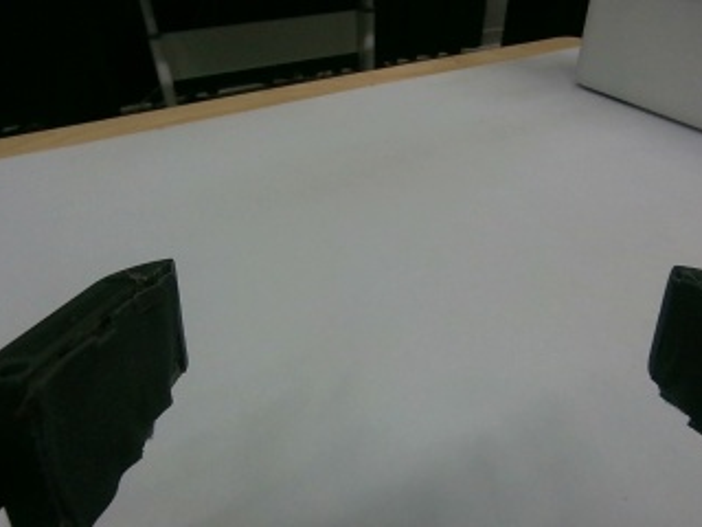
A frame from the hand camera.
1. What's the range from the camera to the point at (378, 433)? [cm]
17.6 centimeters
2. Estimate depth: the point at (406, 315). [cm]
22.3 centimeters
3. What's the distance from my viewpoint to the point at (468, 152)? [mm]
352 millimeters
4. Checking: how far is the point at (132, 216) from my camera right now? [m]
0.293 meters
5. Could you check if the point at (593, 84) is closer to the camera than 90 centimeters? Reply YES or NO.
YES
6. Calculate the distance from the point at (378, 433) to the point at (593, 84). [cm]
41.4 centimeters
